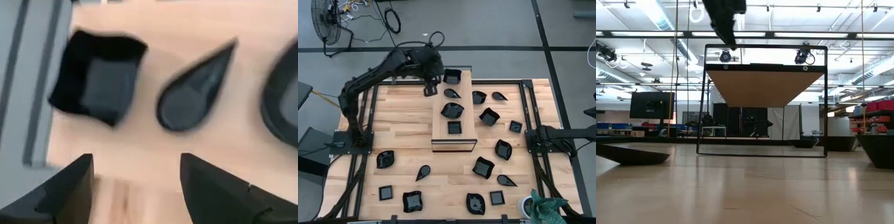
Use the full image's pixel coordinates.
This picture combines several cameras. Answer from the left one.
* **range the teardrop dish at [196, 97] to the square dish at [98, 79]:** 9.9 cm
* **real distance the spot at [154, 47] to the spot at [12, 102]:** 151.9 cm
* **the square dish at [98, 79] z distance from camera:** 25.9 cm
* **camera range to the spot at [66, 134]:** 27.3 cm
